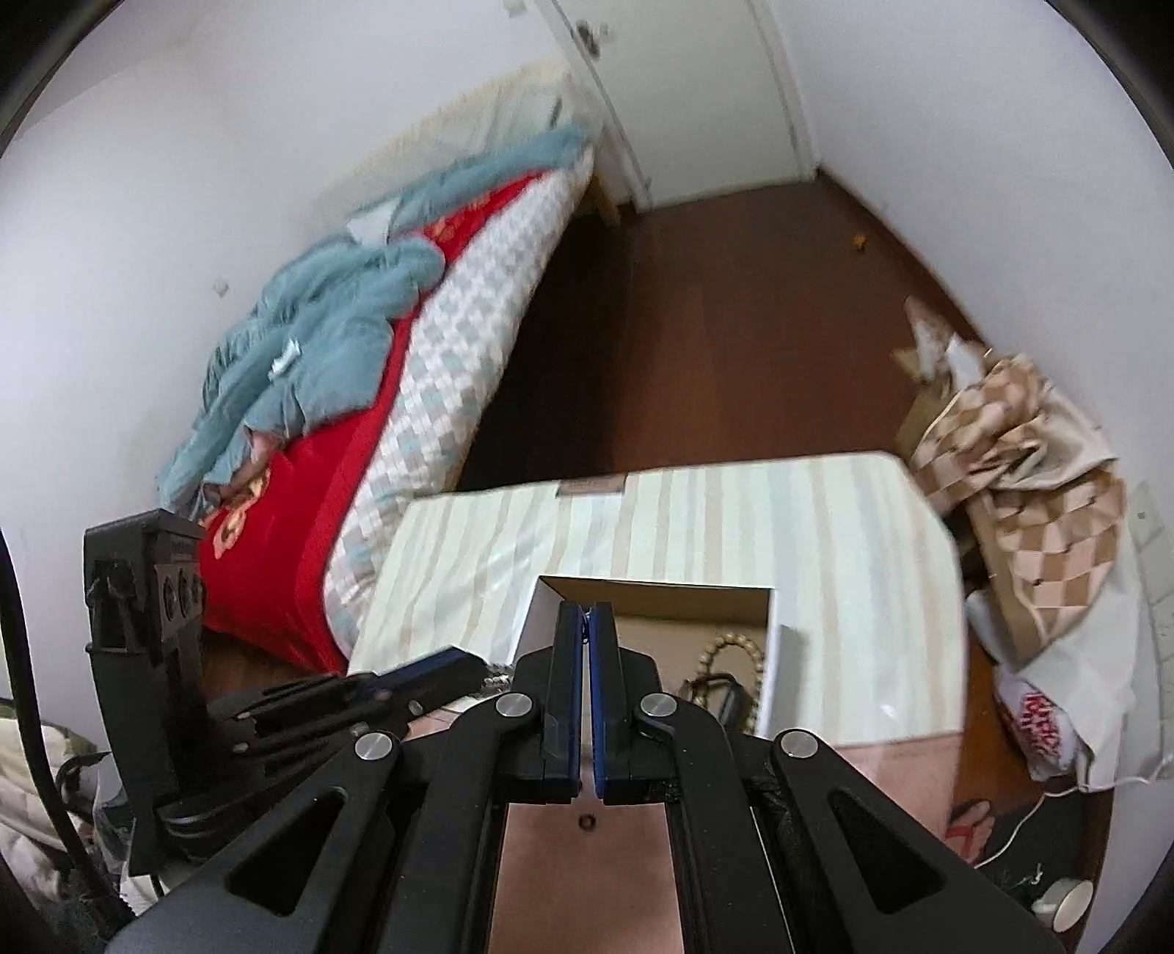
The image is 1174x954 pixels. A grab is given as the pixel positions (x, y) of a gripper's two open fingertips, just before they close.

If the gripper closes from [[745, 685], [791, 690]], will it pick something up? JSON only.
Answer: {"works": true}

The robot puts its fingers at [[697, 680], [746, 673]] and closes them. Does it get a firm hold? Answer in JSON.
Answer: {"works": false, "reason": "misses"}

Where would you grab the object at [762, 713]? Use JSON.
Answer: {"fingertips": [[746, 687], [788, 689]]}

